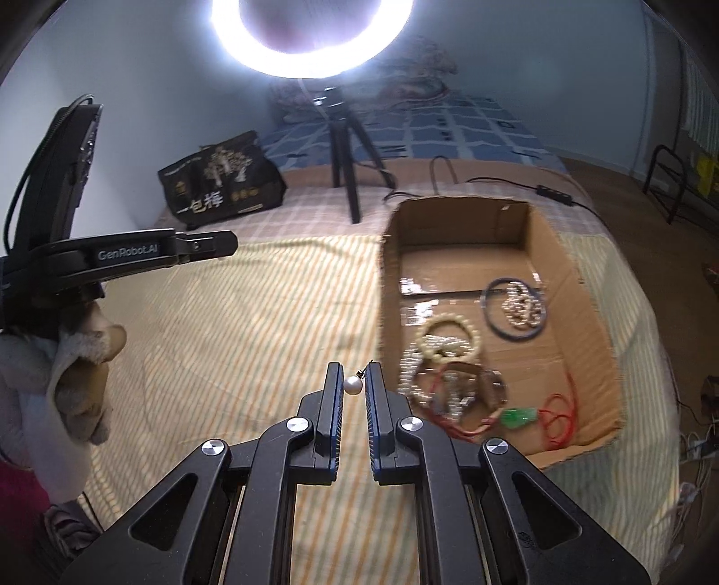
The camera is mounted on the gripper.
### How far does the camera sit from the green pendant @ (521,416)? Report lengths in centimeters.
about 17.2 cm

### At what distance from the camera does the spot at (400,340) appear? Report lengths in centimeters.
about 23.6 cm

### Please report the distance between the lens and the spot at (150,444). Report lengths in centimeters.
about 21.5 cm

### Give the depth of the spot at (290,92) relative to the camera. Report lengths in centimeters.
about 87.6 cm

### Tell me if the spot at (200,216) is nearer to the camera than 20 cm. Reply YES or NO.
NO

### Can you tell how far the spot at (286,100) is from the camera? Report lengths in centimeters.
about 90.4 cm

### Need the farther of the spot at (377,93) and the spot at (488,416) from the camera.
the spot at (377,93)

